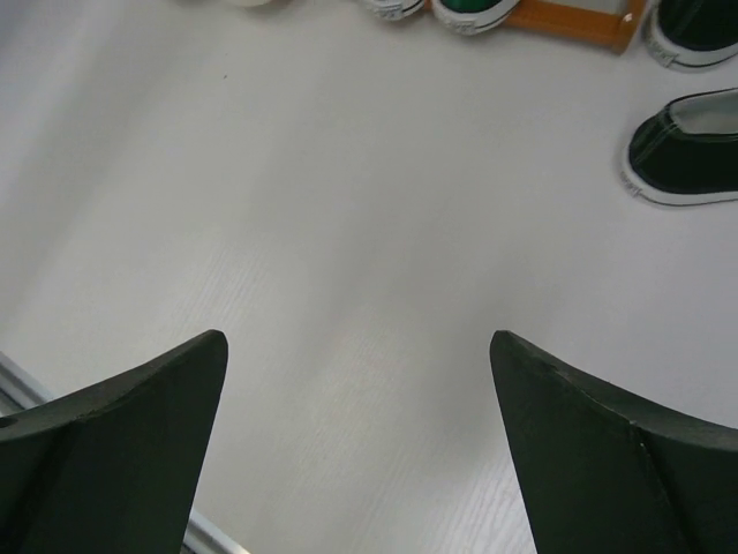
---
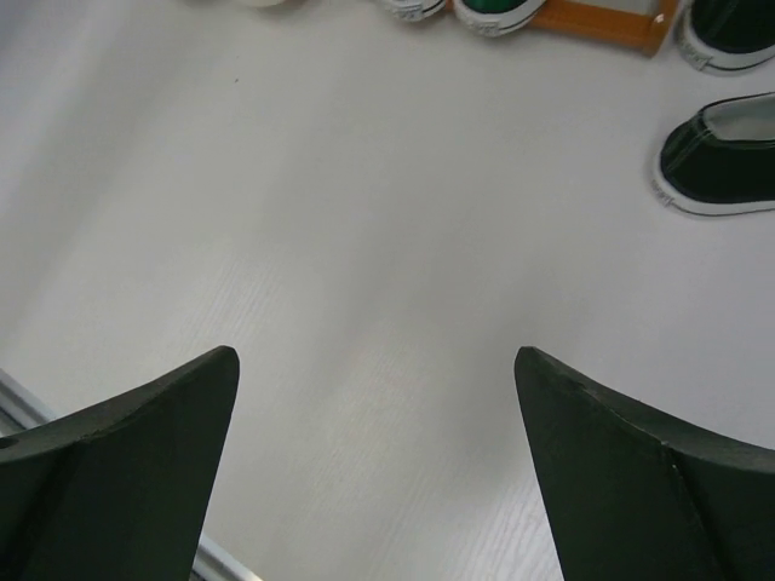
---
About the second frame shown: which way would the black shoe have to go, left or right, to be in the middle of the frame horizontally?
Left
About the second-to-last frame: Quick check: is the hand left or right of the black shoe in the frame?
Left
